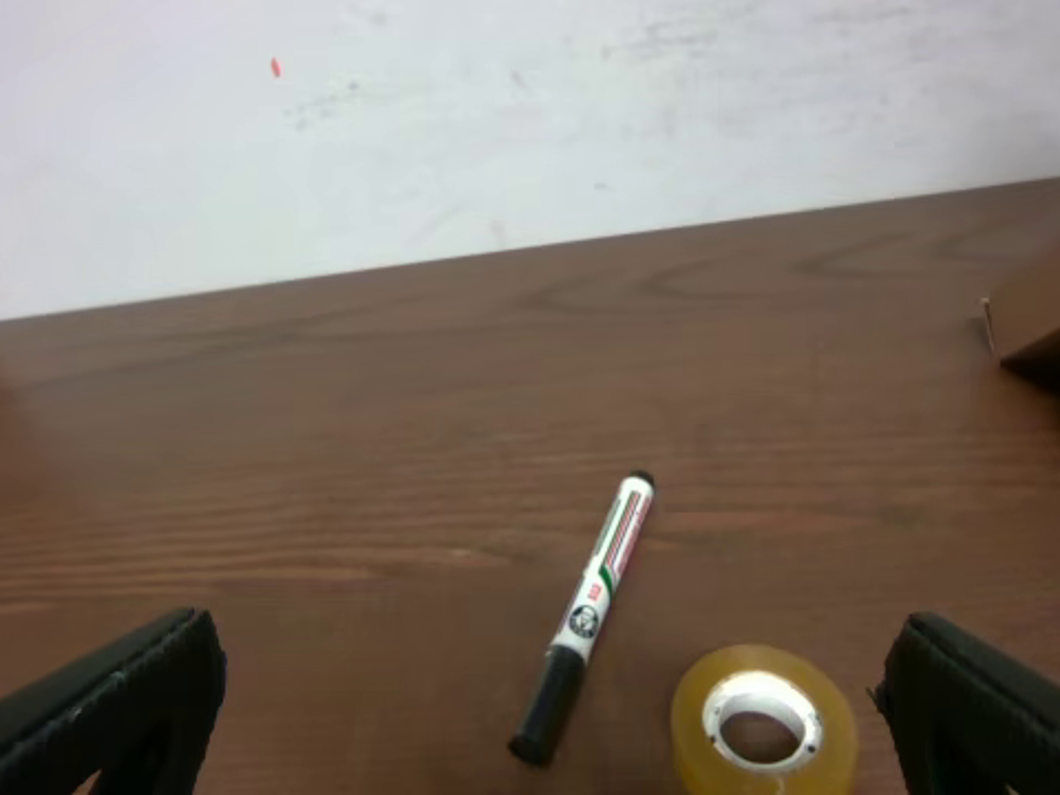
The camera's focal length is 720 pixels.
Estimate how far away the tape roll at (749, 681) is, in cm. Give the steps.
Physical size ~ 5.4 cm
Opposite edges: (672, 719), (853, 719)
Size in the image = 853 - 672 = 181 px
Distance = focal length * physical size / size in the image = 720 * 5.4 / 181 = 21.5 cm
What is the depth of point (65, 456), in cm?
44.6
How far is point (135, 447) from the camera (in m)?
0.44
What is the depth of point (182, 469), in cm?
41.5
